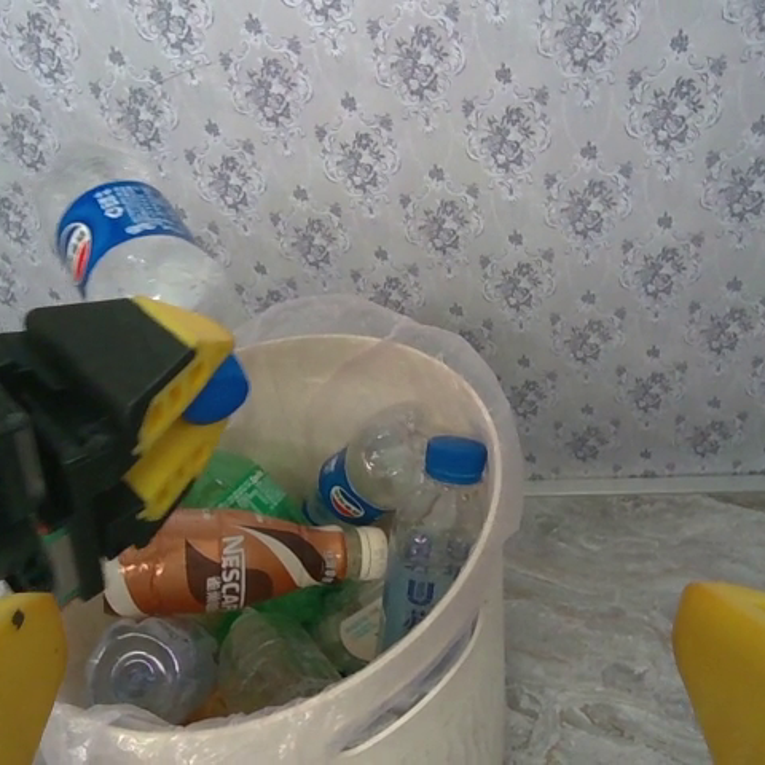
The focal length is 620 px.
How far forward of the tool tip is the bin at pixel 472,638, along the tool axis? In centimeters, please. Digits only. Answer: 13.5
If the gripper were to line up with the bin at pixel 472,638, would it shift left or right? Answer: right
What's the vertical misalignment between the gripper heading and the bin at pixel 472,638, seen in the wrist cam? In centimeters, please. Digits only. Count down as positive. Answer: +15.2
